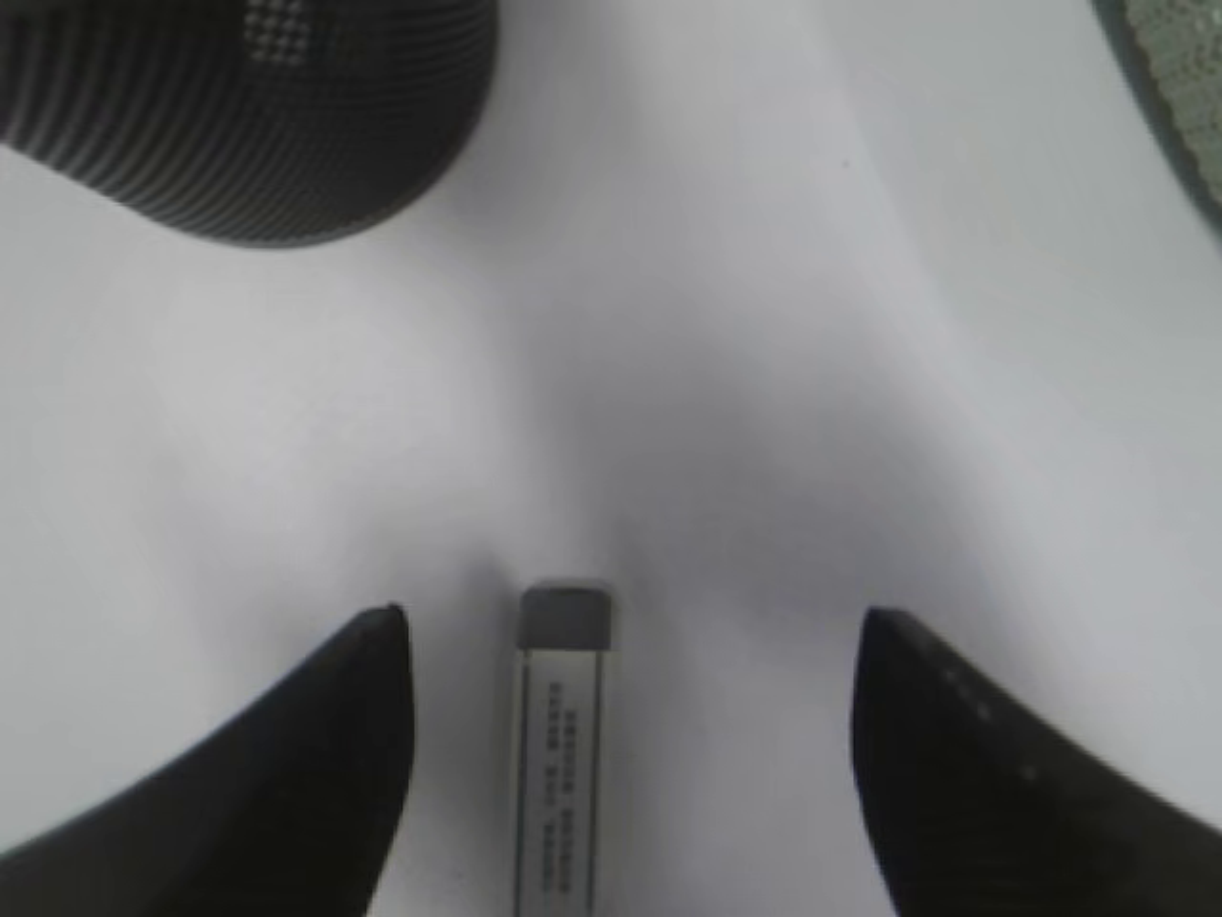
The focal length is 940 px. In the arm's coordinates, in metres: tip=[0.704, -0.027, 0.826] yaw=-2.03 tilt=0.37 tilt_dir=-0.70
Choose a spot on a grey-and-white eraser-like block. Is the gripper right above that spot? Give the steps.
Grey-and-white eraser-like block: pixel (566, 616)
Going straight down, the gripper lands at: (608, 634)
Error right in the picture ≈ -0.007 m
Error up in the picture ≈ 0.003 m
Picture right, in the arm's axes = (cos(yaw), sin(yaw)) = (cos(-2.03), sin(-2.03)) = (-0.443, -0.896)
Picture up, in the arm's axes = (-sin(yaw), cos(yaw)) = (0.896, -0.443)
Move = error right × picture right + error up × picture up = -0.007 × (-0.443, -0.896) + 0.003 × (0.896, -0.443) = (0.006, 0.005) m
Goal = tip + move = (0.704, -0.027) + (0.006, 0.005) = (0.710, -0.022) m
Distance to move = √(0.006² + 0.005²) = 0.008 m
Lined up (within 0.02 m)? 0.008 < 0.02, so yes
